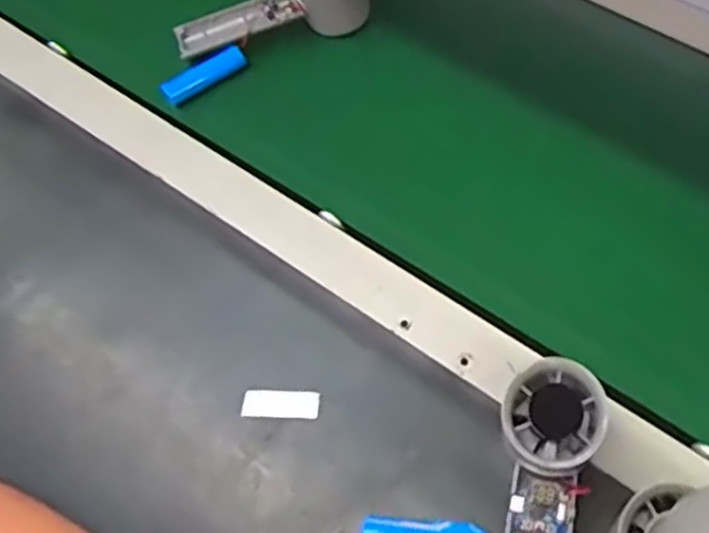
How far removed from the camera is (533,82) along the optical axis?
2.336 feet

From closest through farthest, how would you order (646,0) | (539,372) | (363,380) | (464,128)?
(539,372), (363,380), (646,0), (464,128)

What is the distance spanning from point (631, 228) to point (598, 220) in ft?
0.131

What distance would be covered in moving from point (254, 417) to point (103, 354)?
0.107 m

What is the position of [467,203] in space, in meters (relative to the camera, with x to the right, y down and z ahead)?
(0.120, -0.066, 0.752)

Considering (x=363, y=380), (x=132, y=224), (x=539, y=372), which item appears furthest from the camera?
(x=132, y=224)

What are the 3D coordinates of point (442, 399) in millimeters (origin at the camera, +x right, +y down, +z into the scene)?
(56, 78, 456)

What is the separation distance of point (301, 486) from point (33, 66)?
0.405m

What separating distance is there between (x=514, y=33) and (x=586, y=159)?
160 mm

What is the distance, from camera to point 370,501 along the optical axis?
17.57 inches

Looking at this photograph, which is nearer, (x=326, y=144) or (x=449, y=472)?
(x=449, y=472)

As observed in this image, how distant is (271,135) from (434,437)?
12.43 inches

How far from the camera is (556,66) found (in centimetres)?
70.6

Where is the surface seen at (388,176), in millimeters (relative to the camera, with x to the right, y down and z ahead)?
(36, -89, 715)

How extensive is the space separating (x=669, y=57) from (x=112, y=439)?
610mm

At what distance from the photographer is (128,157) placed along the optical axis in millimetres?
587

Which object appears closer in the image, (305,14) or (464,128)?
(305,14)

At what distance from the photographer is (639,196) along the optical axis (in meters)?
0.769

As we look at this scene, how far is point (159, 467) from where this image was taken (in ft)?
1.579

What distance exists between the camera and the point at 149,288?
523 millimetres

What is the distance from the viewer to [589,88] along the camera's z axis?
2.401ft

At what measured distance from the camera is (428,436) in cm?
45.0

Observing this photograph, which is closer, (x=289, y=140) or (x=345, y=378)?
(x=345, y=378)
